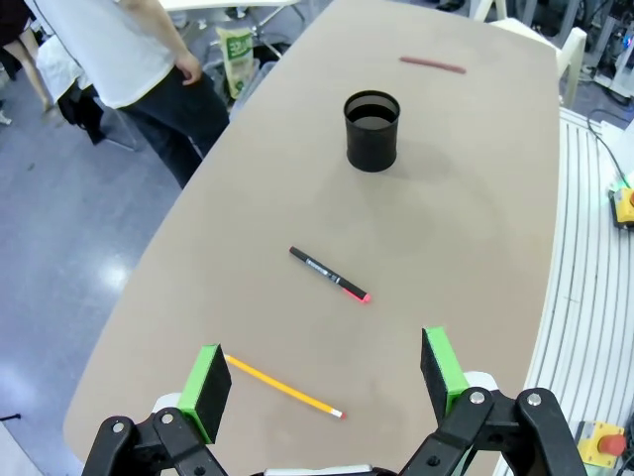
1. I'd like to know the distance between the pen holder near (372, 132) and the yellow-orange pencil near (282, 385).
They're about 36.0cm apart.
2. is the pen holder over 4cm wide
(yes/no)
Yes.
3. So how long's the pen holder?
It comes to about 12.8cm.
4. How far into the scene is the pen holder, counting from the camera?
It's roughly 48.0cm from the lens.
